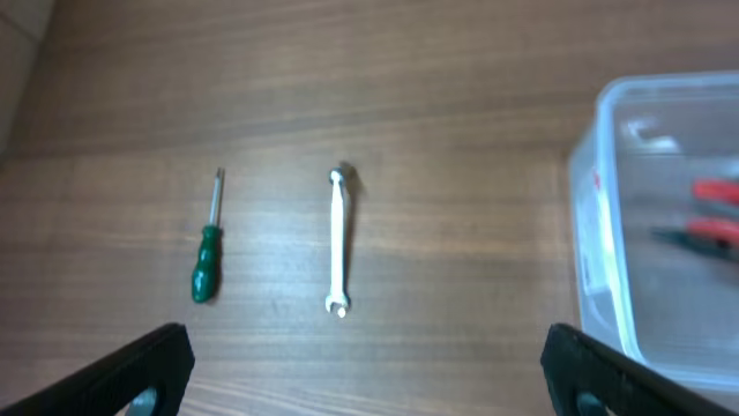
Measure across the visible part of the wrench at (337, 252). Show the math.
Physical size ≈ 13.1 cm
Edge pixels: (337, 168), (337, 314)
Size in the image = 314 − 168 = 146 px
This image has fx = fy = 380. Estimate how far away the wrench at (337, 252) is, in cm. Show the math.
Depth = focal length × physical size / size in the image = 380 × 13.1 / 146 = 34.1 cm
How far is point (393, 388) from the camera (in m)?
0.310
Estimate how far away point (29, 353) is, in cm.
37.7
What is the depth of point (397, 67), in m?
0.388
